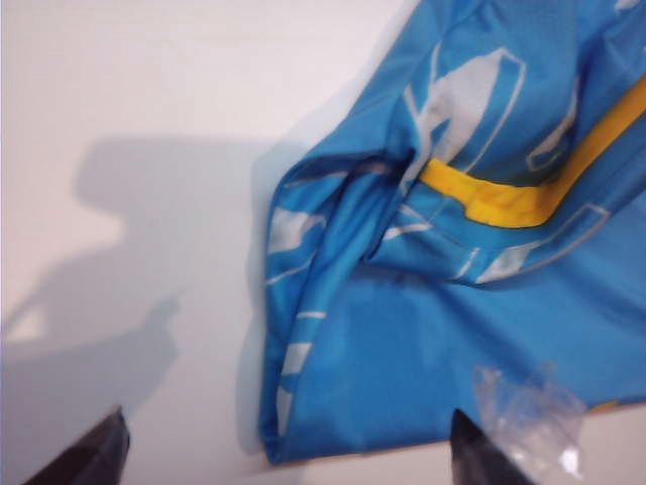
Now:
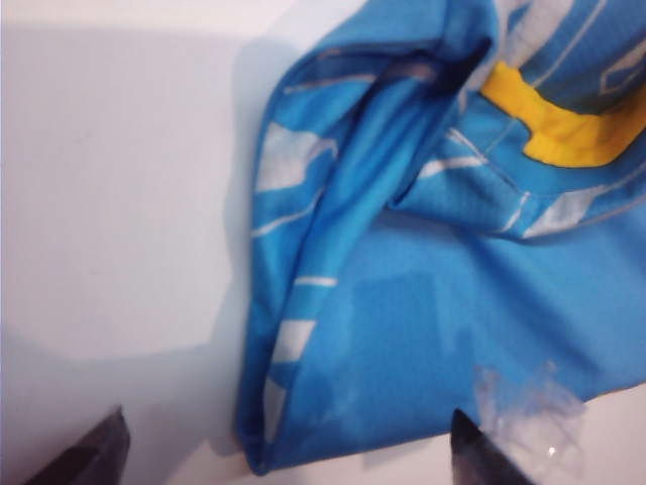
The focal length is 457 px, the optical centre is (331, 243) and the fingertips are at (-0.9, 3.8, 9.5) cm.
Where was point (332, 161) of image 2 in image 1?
[322, 230]
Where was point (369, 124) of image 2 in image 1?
[345, 204]
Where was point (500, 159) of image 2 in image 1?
[442, 224]
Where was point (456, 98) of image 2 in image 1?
[399, 186]
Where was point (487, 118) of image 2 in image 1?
[427, 196]
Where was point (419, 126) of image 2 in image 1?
[380, 204]
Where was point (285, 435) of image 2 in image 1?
[293, 429]
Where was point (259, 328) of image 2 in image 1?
[273, 353]
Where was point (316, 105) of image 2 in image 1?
[307, 194]
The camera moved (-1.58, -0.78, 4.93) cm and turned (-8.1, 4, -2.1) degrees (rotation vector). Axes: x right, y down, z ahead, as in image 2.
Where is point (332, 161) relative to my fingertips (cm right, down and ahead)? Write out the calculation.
In image 1: (322, 230)
Lens distortion: small
With the camera's turn undone = (322, 230) rotated by (8.1, -4, 2.1) degrees = (291, 164)
Disparity in x = 291 − 332 = -41 px
Pixels from centre = 291 − 331 = -40 px
Depth = (focal length × move right − pixels from centre × move ahead) / disparity = (457 × (-1.58) − (-40) × 4.93) / (-41) = (-722.06 − (-197.2)) / (-41) = -524.86 / (-41) = 12.8 cm
Right of the camera = (x − centre x) × depth / focal length = (332 − 331) × 12.8 / 457 = 0.0 cm
Down from the camera = (y − centre y) × depth / focal length = (161 − 243) × 12.8 / 457 = -2.3 cm
From the fingertips = (right, down, depth) − fingertips = (0.0, -2.3, 12.8) − (-0.9, 3.8, 9.5) = (0.9, -6.1, 3.3) cm
If I closed now, would that point be between the fingertips? no
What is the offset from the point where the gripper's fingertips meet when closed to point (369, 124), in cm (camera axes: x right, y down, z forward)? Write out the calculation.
In image 1: (345, 204)
Lens distortion: small
With the camera's turn undone = (345, 204) rotated by (8.1, -4, 2.1) degrees = (316, 138)
Disparity in x = 316 − 369 = -53 px
Pixels from centre = 316 − 331 = -15 px
Depth = (focal length × move right − pixels from centre × move ahead) / disparity = (457 × (-1.58) − (-15) × 4.93) / (-53) = (-722.06 − (-73.95)) / (-53) = -648.11 / (-53) = 12.2 cm
Right of the camera = (x − centre x) × depth / focal length = (369 − 331) × 12.2 / 457 = 1.0 cm
Down from the camera = (y − centre y) × depth / focal length = (124 − 243) × 12.2 / 457 = -3.2 cm
From the fingertips = (right, down, depth) − fingertips = (1.0, -3.2, 12.2) − (-0.9, 3.8, 9.5) = (1.9, -7.0, 2.7) cm
If I closed now, would that point be between the fingertips? no
